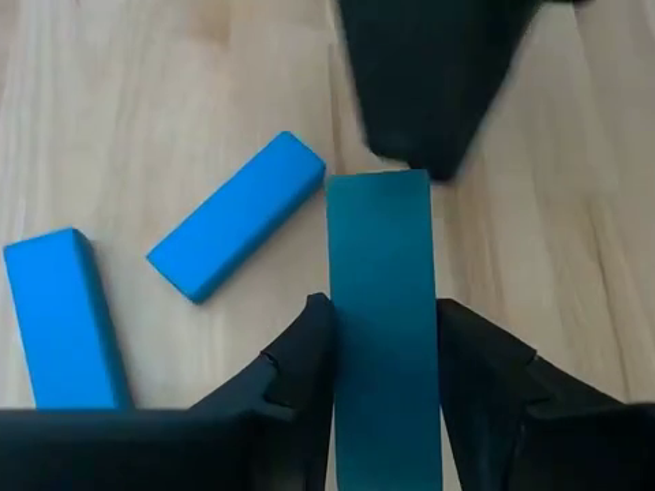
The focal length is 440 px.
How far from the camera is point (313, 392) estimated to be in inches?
2.62

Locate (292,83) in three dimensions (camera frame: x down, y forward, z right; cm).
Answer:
(-7.6, 20.9, -1.6)

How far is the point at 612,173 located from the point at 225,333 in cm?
20.0

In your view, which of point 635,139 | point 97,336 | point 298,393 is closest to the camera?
point 298,393

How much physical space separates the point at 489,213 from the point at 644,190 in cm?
8.8

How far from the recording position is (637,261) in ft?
0.668

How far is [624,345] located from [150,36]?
10.07 inches

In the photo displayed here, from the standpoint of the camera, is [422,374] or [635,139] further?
[635,139]

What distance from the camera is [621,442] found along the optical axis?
4.0cm

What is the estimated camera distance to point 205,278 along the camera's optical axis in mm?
161

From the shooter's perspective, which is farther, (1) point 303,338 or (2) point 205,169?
(2) point 205,169

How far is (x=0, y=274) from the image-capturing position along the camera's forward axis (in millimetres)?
166

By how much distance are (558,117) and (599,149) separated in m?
0.026

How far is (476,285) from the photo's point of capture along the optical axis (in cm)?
18.9

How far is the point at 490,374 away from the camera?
6.8 centimetres

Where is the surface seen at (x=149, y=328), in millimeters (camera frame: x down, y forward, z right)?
(31, 167, -67)

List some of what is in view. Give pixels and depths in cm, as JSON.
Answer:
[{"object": "teal bar", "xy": [382, 273], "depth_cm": 9.9}]

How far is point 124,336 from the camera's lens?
16.5 cm
